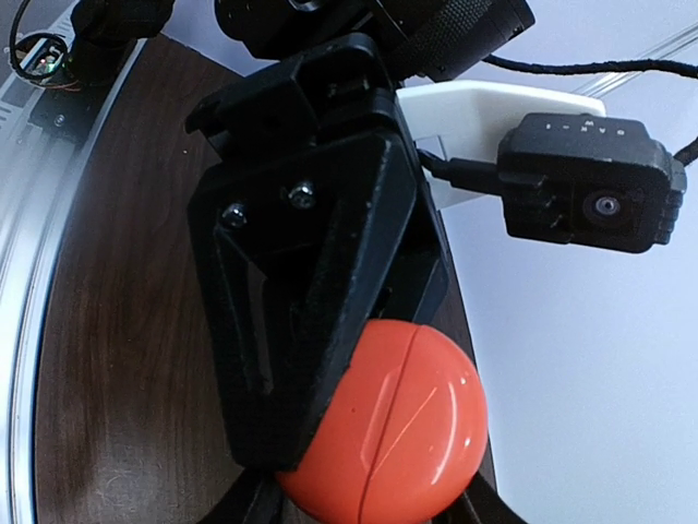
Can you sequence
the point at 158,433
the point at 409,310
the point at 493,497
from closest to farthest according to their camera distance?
1. the point at 493,497
2. the point at 409,310
3. the point at 158,433

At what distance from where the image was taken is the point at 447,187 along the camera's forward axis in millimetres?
132

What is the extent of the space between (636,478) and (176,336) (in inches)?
28.68

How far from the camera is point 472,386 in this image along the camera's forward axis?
0.068 m

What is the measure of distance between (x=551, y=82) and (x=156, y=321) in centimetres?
82.3

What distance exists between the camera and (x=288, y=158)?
0.302 ft

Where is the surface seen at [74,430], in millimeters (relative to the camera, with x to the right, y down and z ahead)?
(-210, 128, 201)

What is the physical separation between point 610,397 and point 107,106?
0.858 metres

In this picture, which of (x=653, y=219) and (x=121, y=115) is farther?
(x=121, y=115)

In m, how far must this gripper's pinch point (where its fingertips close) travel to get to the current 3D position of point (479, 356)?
0.695

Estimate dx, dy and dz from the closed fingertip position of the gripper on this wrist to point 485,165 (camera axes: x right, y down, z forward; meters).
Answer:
(0.037, -0.082, 0.010)

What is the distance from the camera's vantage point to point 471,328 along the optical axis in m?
0.754

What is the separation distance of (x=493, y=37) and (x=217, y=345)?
0.153 meters

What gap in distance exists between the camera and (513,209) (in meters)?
0.099

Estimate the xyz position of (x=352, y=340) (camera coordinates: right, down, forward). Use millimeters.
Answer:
(0, 16, 73)

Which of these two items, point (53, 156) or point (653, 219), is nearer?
point (653, 219)

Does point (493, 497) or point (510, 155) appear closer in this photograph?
point (493, 497)

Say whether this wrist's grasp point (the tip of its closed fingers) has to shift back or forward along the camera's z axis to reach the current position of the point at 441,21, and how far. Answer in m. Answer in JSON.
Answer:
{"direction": "forward", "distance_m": 0.028}

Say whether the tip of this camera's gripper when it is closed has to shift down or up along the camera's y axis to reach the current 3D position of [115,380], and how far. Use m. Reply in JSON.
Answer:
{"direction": "down", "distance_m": 0.042}

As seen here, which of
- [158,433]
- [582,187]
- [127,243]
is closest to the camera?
[582,187]

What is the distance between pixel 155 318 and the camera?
0.958ft

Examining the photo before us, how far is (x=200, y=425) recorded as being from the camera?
0.280 metres

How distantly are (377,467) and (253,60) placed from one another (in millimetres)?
609

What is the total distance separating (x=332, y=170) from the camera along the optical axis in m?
0.085

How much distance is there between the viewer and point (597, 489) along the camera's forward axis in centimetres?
47.0

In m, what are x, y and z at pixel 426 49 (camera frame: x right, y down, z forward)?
(0.029, -0.084, 0.130)
